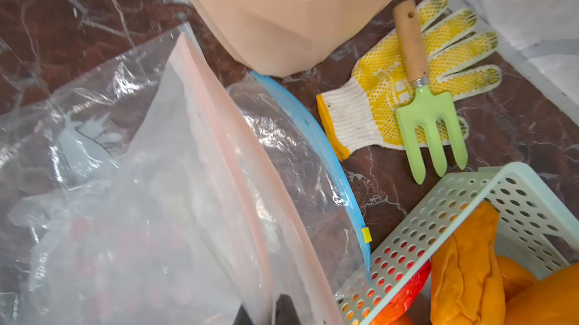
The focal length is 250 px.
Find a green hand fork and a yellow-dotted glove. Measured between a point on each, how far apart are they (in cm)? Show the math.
Green hand fork: pixel (430, 106), depth ≈ 29.8 cm
Yellow-dotted glove: pixel (357, 109), depth ≈ 29.2 cm
Difference across the image ≈ 8.9 cm
Depth difference = 29.8 − 29.2 = 0.6 cm
Distance = √(difference across the image² + depth difference²) = √(8.9² + 0.6²) = 8.9 cm
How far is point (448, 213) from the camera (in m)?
0.249
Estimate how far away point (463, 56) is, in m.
0.299
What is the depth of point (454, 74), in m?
0.303
